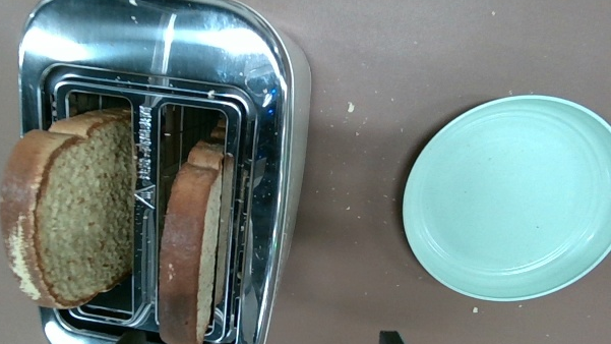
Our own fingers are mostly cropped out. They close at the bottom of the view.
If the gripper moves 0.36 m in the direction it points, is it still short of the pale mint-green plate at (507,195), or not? No.
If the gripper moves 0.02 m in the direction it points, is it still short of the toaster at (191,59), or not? Yes.
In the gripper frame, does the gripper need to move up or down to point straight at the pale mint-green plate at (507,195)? In the gripper's frame, pointing straight at the pale mint-green plate at (507,195) requires the gripper to move up.
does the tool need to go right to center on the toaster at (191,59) No.
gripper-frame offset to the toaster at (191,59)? In the end effector's frame, the offset from the fingertips to the toaster at (191,59) is 0.038 m to the left, 0.124 m up and 0.042 m forward.
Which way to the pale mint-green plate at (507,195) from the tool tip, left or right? The side of the gripper that the pale mint-green plate at (507,195) is on is the right.
